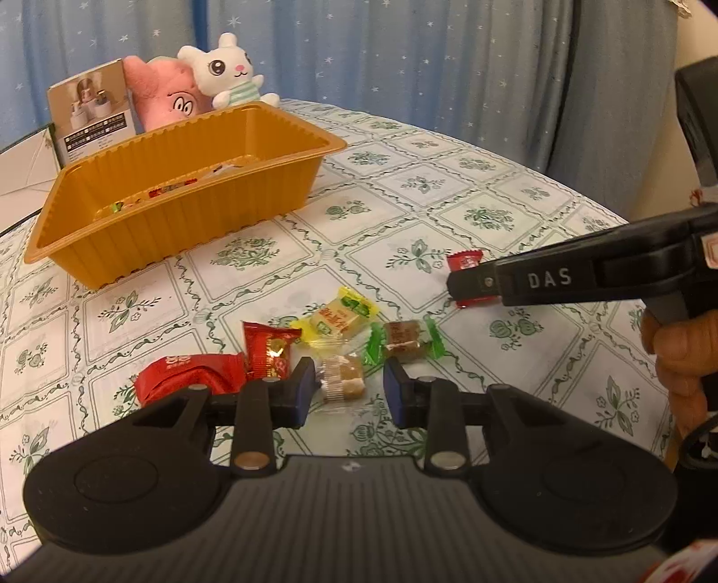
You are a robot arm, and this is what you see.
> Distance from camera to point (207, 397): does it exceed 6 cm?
Yes
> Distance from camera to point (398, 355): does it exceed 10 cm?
Yes
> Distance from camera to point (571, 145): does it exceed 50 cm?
Yes
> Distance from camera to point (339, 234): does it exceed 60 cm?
No
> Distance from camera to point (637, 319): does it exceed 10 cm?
Yes
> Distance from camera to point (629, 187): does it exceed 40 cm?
Yes
